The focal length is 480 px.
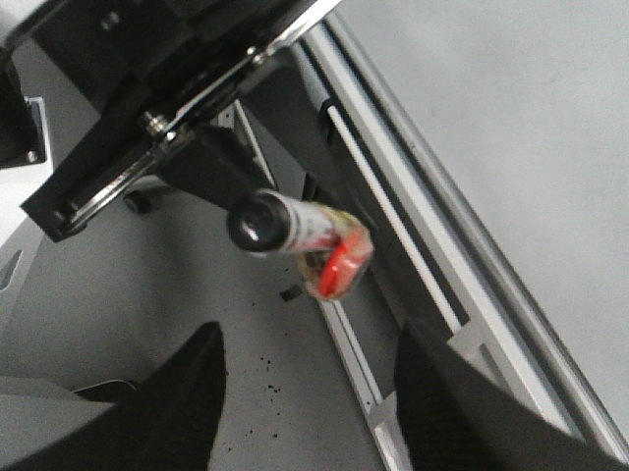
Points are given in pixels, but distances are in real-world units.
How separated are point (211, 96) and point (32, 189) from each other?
1.067 feet

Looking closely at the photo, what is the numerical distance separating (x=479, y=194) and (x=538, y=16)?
0.405 ft

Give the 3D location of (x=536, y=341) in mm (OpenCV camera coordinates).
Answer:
(147, 79, 327)

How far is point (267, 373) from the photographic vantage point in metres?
1.096

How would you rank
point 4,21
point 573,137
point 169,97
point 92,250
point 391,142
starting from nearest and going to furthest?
1. point 4,21
2. point 169,97
3. point 573,137
4. point 391,142
5. point 92,250

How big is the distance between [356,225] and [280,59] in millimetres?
60

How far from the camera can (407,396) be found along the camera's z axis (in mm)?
107

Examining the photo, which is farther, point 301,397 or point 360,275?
point 301,397

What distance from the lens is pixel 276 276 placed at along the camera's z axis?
123.8 centimetres

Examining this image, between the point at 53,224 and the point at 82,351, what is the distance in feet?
3.257

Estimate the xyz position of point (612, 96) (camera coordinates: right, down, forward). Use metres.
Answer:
(0.143, -0.062, 0.236)

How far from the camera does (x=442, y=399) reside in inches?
3.34

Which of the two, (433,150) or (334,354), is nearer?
(433,150)

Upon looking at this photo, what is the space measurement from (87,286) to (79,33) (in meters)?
1.109

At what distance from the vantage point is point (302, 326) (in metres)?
1.171

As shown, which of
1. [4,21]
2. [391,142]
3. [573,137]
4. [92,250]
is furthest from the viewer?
[92,250]

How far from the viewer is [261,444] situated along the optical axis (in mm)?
1008

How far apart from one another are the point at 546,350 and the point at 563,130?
0.143m

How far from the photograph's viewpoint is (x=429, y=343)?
0.320 ft

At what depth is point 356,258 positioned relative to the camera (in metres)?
0.160

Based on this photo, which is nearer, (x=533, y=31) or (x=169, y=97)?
(x=169, y=97)

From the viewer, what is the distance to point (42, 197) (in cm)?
17.2

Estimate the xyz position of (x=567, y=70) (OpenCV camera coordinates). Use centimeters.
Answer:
(13.1, -8.2, 25.5)
